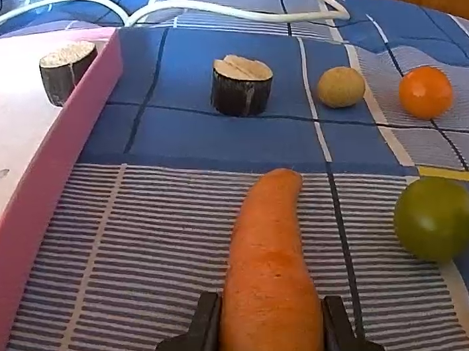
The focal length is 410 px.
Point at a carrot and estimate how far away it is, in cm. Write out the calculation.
Location: (272, 283)
Opposite edges: (220, 316), (322, 310)
Apparent span = sqrt((322 - 220)^2 + (316 - 310)^2) = 102 px
Real span: about 2.7 cm
Depth = focal length * real span / apparent span = 410 * 2.7 / 102 = 10.9 cm
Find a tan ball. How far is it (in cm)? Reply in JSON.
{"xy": [340, 86], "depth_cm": 22.7}
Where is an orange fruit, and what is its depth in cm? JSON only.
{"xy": [426, 92], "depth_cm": 22.4}
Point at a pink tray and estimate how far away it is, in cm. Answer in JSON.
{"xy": [7, 270], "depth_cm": 10.3}
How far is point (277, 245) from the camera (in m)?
0.120
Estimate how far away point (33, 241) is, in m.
0.123
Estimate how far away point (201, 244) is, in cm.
14.6
